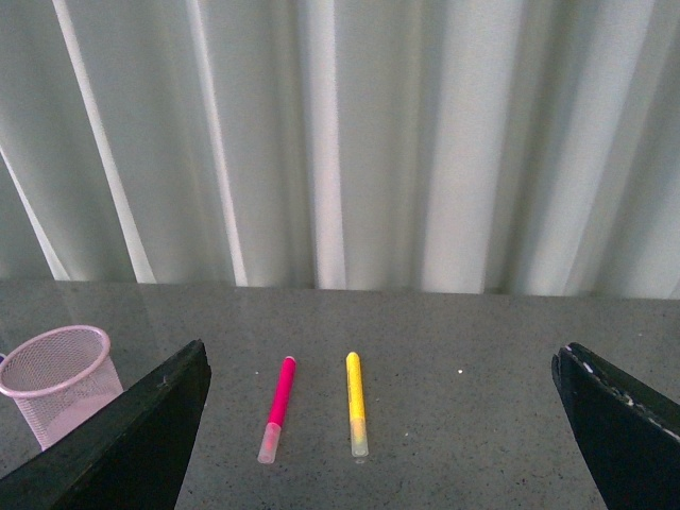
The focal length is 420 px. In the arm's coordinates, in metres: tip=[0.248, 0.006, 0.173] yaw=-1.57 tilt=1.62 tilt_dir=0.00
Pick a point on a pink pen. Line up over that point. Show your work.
Pink pen: at (272, 430)
Spot straight below the gripper: below the image
Error right in the image: about -0.084 m
Error up in the image: about 0.216 m
Image right, in the arm's axes = (cos(yaw), sin(yaw)) = (cos(-1.57), sin(-1.57)) = (0.001, -1.000)
Image up, in the arm's axes = (-sin(yaw), cos(yaw)) = (1.000, 0.001)
Move = error right * image right + error up * image up = -0.084 * (0.001, -1.000) + 0.216 * (1.000, 0.001) = (0.216, 0.084) m
New position = tip + move = (0.248, 0.006) + (0.216, 0.084) = (0.464, 0.090) m
Distance to move = sqrt(0.216^2 + 0.084^2) = 0.232 m
Lined up already (within 0.02 m)? 0.232 >= 0.02, so no
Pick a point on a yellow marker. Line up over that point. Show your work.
Yellow marker: at (355, 390)
Spot straight below the gripper: below the image
Error right in the image: about 0.000 m
Error up in the image: about 0.266 m
Image right, in the arm's axes = (cos(yaw), sin(yaw)) = (cos(-1.57), sin(-1.57)) = (0.001, -1.000)
Image up, in the arm's axes = (-sin(yaw), cos(yaw)) = (1.000, 0.001)
Move = error right * image right + error up * image up = 0.000 * (0.001, -1.000) + 0.266 * (1.000, 0.001) = (0.266, 0.000) m
New position = tip + move = (0.248, 0.006) + (0.266, 0.000) = (0.514, 0.006) m
Distance to move = sqrt(0.266^2 + 0.000^2) = 0.266 m
Lined up already (within 0.02 m)? 0.266 >= 0.02, so no
